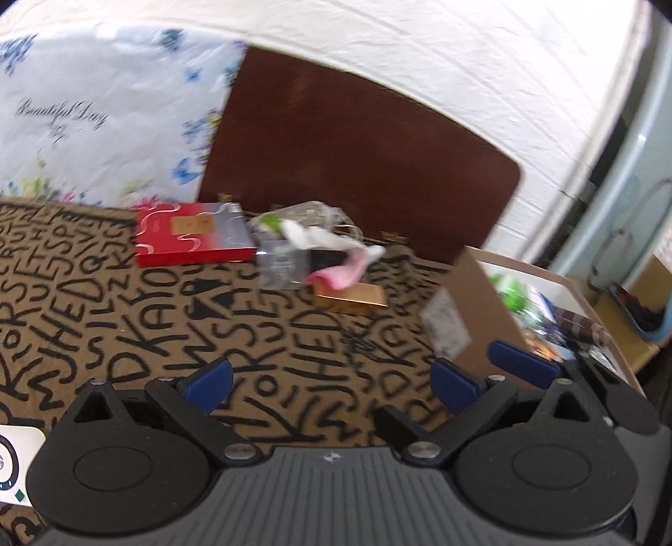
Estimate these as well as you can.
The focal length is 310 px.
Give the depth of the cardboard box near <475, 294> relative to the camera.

30.9 centimeters.

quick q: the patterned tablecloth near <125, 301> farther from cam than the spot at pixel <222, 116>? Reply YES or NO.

NO.

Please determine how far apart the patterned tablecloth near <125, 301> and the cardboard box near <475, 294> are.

35.8 centimeters.

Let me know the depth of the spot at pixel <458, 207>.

48.1 centimeters.

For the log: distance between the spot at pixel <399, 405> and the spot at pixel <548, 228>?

61.4 centimeters.

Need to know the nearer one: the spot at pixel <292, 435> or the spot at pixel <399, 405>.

The spot at pixel <292, 435>.

